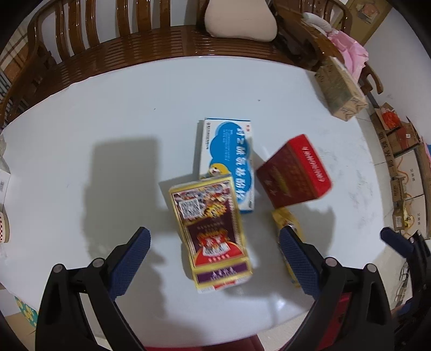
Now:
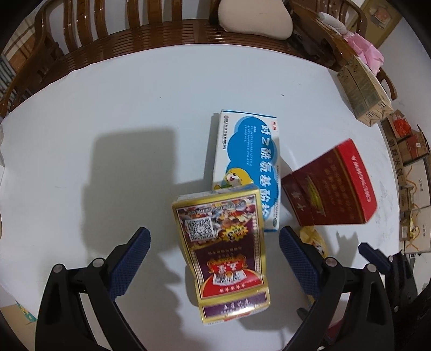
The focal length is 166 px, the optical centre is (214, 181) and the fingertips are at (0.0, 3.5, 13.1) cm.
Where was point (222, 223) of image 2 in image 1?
[206, 203]
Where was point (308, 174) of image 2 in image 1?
[273, 164]
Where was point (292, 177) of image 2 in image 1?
[264, 168]
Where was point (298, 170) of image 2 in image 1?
[267, 162]
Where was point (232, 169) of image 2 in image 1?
[213, 164]
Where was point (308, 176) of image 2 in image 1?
[273, 166]
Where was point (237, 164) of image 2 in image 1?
[217, 160]
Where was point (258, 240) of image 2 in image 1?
[235, 216]
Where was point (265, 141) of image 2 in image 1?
[240, 141]
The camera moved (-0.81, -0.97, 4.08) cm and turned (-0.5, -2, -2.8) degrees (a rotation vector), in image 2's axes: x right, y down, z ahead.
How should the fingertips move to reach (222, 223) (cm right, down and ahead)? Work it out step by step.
Same point in image 1: (206, 203)
Lens distortion: small
With the camera's turn undone = (206, 203) rotated by (0.5, 2, 2.8) degrees = (211, 201)
Disparity in y = 201 - 223 = -22 px
Pixels from centre = 201 - 181 = 20 px
Depth = (focal length × move down - pixels from centre × move ahead) / disparity = (166 × (-0.97) - 20 × 4.08) / (-22) = (-161.02 - 81.6) / (-22) = -242.62 / (-22) = 11.0 cm
Right of the camera = (x - centre x) × depth / focal length = (222 - 214) × 11.0 / 166 = 0.5 cm
Down from the camera = (y - centre y) × depth / focal length = (223 - 181) × 11.0 / 166 = 2.8 cm
From the fingertips = (right, down, depth) - fingertips = (0.5, 2.8, 11.0) - (0.0, 3.5, 13.1) = (0.5, -0.7, -2.1) cm
If I closed now, would that point be between the fingertips? maybe
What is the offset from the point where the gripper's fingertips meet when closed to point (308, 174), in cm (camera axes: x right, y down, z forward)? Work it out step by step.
Same point in image 1: (273, 164)
Lens distortion: too large to triangulate
Estimated depth ≈ 11.6 cm
Right of the camera ≈ 7.4 cm
Down from the camera ≈ -0.5 cm
From the fingertips = (right, down, depth) - fingertips = (7.4, -0.5, 11.6) - (0.0, 3.5, 13.1) = (7.4, -4.0, -1.5) cm
If I closed now, would that point be between the fingertips? no
